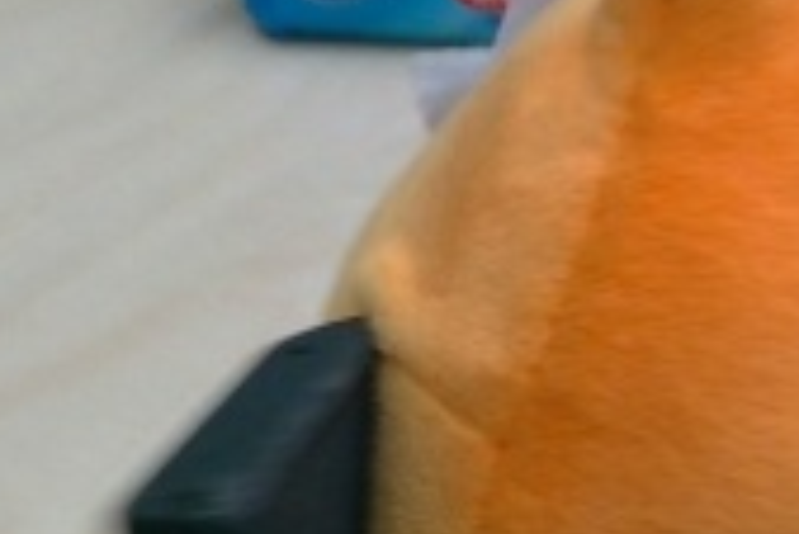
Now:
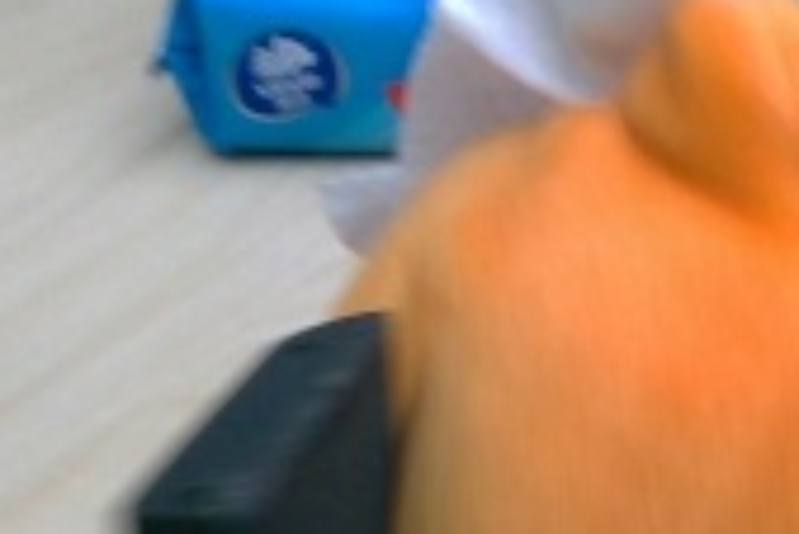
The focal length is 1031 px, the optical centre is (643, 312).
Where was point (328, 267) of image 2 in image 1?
[395, 144]
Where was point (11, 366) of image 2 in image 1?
[76, 226]
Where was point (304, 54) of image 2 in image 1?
out of view
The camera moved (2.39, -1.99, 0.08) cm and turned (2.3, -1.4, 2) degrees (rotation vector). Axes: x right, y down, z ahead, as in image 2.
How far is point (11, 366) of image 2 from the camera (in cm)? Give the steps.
In image 1: (76, 226)
Lens distortion: small
Corrected for the turn = (76, 226) rotated by (-2.3, 1.4, -2) degrees = (108, 287)
Disparity in x = 108 - 11 = 97 px
Pixels from centre = 108 - 643 = -535 px
Depth = (focal length * move right - pixels from centre * move ahead) / disparity = (1031 * 2.39 - (-535) * 0.08) / 97 = (2464.09 - (-42.8)) / 97 = 2506.89 / 97 = 25.8 cm
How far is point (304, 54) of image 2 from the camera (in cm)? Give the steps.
In image 1: out of view, so can't triangulate
Depth by eye ≈ 31.7 cm
